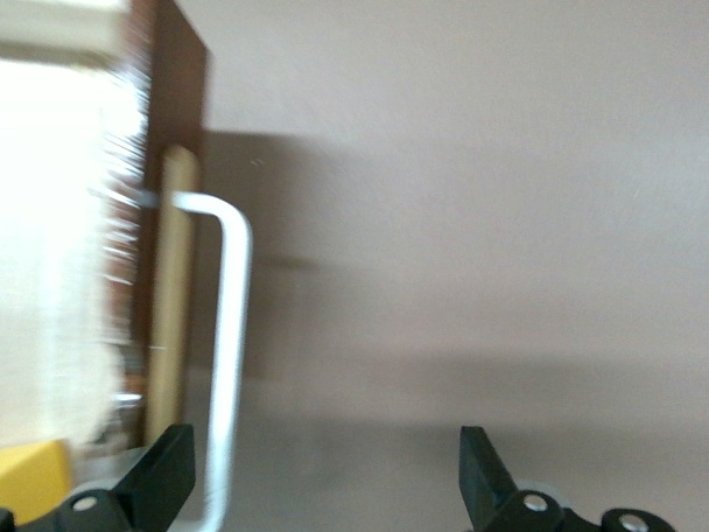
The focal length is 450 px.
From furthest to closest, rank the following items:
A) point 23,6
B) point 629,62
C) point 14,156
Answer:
point 629,62, point 14,156, point 23,6

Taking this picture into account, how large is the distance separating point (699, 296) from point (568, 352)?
103 mm

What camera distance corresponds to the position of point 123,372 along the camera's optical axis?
18.3cm

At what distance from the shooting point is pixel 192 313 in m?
0.355

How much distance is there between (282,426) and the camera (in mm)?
354

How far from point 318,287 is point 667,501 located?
0.308 meters

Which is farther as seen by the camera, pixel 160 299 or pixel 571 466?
pixel 571 466

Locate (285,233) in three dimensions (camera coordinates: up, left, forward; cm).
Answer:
(2.5, 5.3, 34.8)

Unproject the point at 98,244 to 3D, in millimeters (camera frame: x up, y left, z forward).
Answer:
(11, 135, 238)

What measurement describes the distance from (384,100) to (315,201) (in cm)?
9.1

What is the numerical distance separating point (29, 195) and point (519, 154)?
12.30 inches

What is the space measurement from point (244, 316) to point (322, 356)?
2.68 inches

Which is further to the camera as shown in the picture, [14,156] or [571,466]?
[571,466]

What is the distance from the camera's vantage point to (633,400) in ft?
1.098

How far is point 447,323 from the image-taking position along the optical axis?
34.2 cm

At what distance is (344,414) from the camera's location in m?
0.350

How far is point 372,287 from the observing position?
345 millimetres

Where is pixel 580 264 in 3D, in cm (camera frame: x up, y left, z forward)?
(0.1, -16.8, 33.4)

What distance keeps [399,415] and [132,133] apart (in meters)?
0.269

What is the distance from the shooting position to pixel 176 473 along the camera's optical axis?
13.7cm

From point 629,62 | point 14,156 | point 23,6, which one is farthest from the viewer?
point 629,62

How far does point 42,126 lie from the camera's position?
234 millimetres
